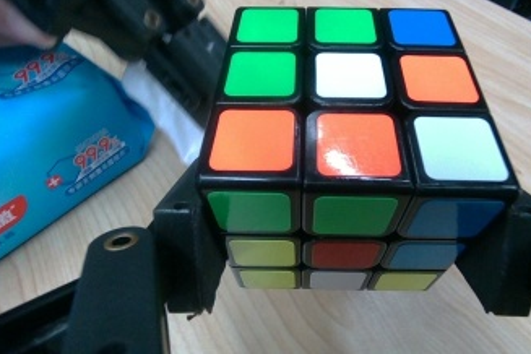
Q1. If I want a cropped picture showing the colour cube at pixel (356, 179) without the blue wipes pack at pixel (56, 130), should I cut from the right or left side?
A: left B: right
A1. A

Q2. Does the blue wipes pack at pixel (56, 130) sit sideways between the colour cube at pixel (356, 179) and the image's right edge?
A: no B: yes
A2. A

